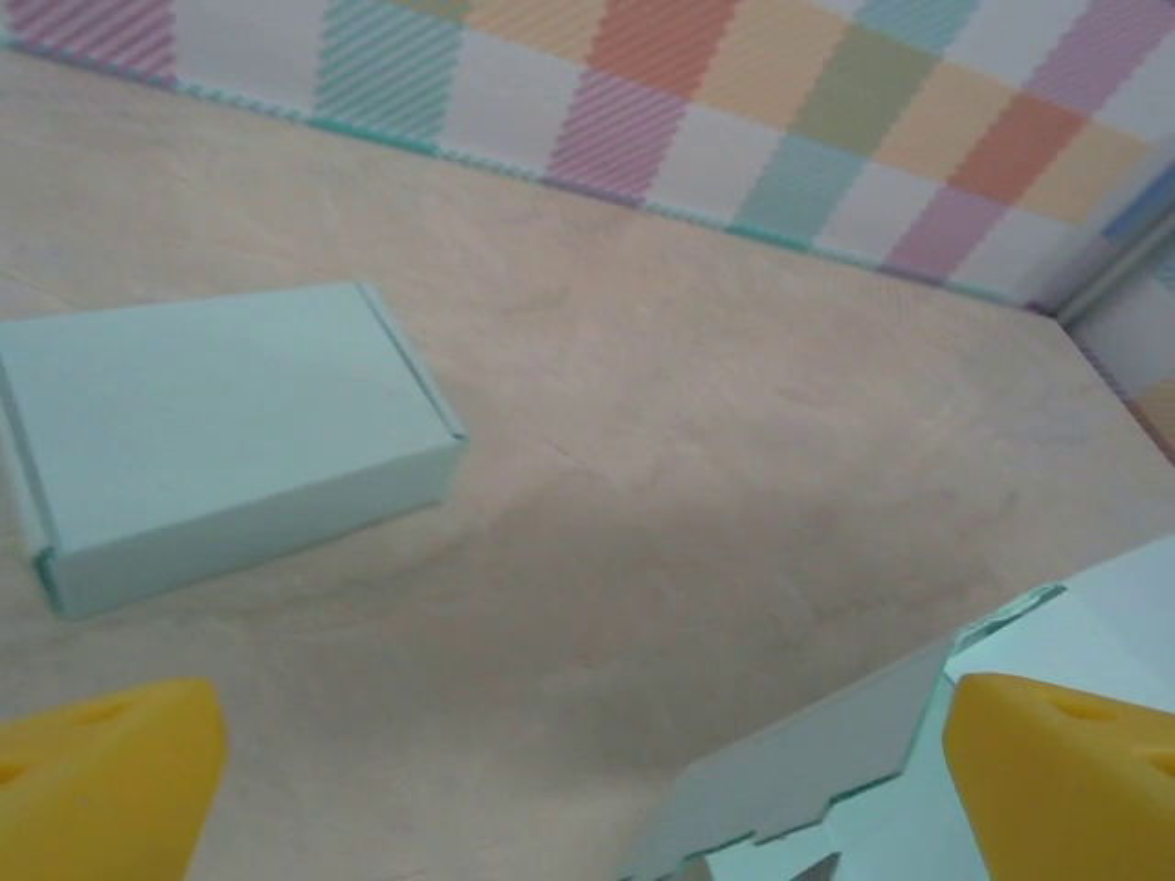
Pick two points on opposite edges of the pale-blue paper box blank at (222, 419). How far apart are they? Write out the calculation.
True size ≈ 10.9 cm
Opposite edges: (186, 303), (266, 557)
Size in the image = √((266 - 186)² + (557 - 303)²) = 266 px
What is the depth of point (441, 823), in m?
0.247
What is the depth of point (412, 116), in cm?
51.8
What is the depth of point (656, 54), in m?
0.512
